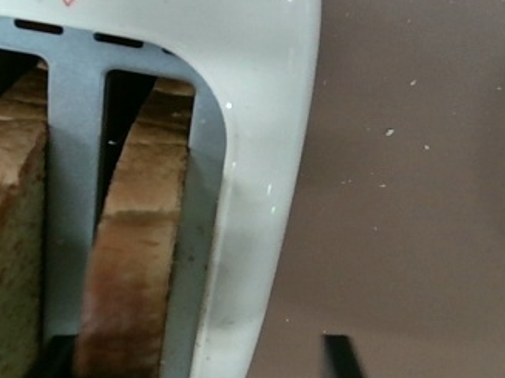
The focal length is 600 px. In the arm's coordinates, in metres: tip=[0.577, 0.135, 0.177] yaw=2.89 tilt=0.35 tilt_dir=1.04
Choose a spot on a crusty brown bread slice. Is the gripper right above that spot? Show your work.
Crusty brown bread slice: pixel (139, 268)
Spot straight below the gripper: (213, 301)
Gap right in the image ≈ -0.010 m
Gap up in the image ≈ 0.041 m
Image right, in the arm's axes = (cos(yaw), sin(yaw)) = (cos(2.89), sin(2.89)) = (-0.969, 0.249)
Image up, in the arm's axes = (-sin(yaw), cos(yaw)) = (-0.249, -0.969)
Move = gap right × image right + gap up × image up = -0.010 × (-0.969, 0.249) + 0.041 × (-0.249, -0.969) = (-0.001, -0.042) m
Target = tip + move = (0.577, 0.135) + (-0.001, -0.042) = (0.576, 0.093) m
Length of the move = √((-0.001)² + (-0.042)²) = 0.042 m
Lined up (within 0.02 m)? 0.042 ≥ 0.02, so no
